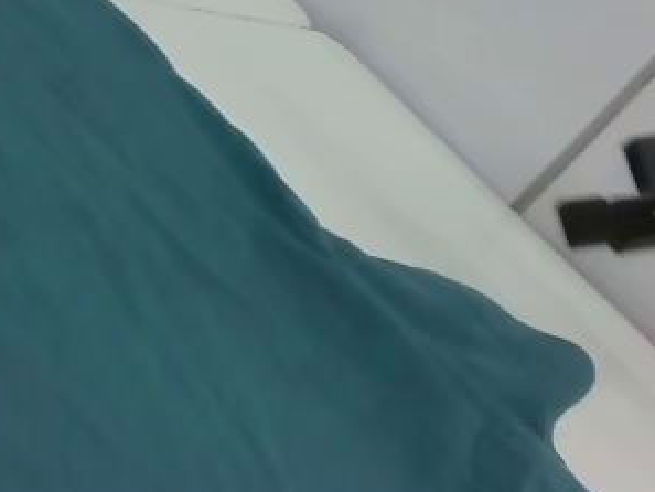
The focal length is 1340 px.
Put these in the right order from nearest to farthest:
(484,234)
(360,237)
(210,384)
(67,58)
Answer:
(210,384), (67,58), (360,237), (484,234)

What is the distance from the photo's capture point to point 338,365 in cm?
50.9

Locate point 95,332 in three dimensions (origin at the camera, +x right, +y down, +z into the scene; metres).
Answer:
(-0.072, 0.027, 0.414)

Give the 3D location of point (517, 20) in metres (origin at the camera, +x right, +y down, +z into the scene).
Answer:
(0.119, -0.143, 0.866)

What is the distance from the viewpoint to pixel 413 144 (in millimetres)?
841

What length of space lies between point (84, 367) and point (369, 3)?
55.5 centimetres

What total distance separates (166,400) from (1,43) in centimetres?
18.8

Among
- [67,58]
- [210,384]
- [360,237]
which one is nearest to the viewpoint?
[210,384]

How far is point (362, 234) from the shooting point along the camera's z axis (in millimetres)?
658

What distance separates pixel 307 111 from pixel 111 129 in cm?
23.0

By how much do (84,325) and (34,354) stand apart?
32 millimetres

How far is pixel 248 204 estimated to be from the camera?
563 millimetres

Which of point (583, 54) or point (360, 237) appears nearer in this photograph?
point (360, 237)

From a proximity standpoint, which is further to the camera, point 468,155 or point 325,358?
point 468,155

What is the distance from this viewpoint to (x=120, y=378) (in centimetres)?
40.5

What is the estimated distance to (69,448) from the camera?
361mm

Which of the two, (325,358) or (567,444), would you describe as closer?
(325,358)

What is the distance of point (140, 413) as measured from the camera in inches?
15.64

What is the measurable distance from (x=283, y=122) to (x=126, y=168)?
0.20 metres

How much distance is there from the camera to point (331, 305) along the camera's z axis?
541mm

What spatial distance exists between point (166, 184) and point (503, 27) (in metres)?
0.40

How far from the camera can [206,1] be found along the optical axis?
77.8cm

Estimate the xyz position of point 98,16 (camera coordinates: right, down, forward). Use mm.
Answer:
(-106, -107, 614)
